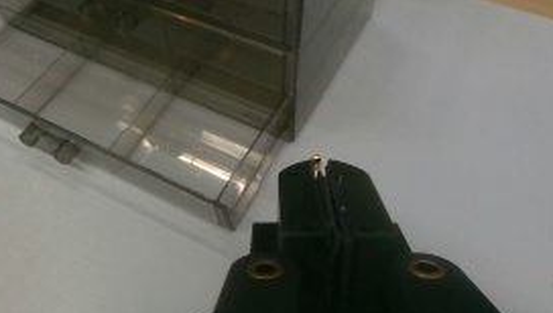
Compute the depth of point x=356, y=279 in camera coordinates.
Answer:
It's about 7.8 cm away.
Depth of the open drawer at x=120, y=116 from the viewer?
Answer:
Roughly 27.6 cm.
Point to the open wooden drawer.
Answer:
This image doesn't seem to have an open wooden drawer in it.
